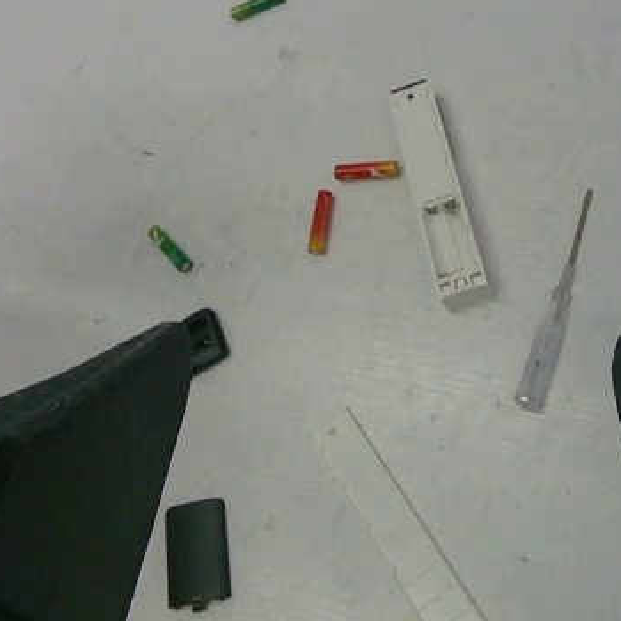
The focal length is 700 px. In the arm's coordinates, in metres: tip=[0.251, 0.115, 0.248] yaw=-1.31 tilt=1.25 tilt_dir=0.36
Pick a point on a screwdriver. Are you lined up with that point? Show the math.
Screwdriver: at (549, 334)
Where the gripper would land if lowered straight down: (541, 450)
Error right in the picture ≈ 0.008 m
Error up in the picture ≈ 0.063 m
Picture right, in the arm's axes = (cos(yaw), sin(yaw)) = (cos(-1.31), sin(-1.31)) = (0.258, -0.966)
Picture up, in the arm's axes = (-sin(yaw), cos(yaw)) = (0.966, 0.258)
Move = error right * picture right + error up * picture up = 0.008 * (0.258, -0.966) + 0.063 * (0.966, 0.258) = (0.063, 0.009) m
Goal = tip + move = (0.251, 0.115) + (0.063, 0.009) = (0.314, 0.124) m
Distance to move = sqrt(0.063^2 + 0.009^2) = 0.064 m
Lined up (within 0.02 m)? 0.064 >= 0.02, so no
